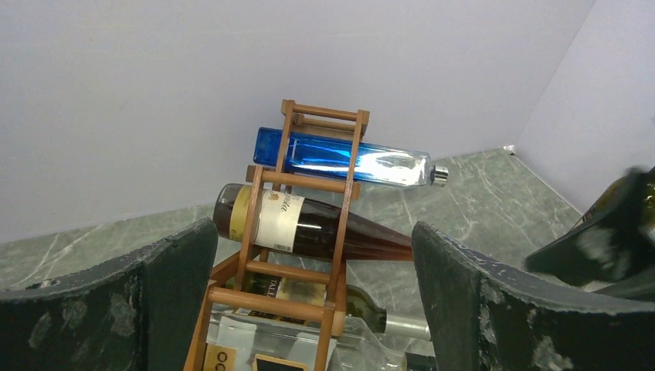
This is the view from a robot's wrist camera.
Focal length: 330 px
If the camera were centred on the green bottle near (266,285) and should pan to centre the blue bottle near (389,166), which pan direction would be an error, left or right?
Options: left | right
left
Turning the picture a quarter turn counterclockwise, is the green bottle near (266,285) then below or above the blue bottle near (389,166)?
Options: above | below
below
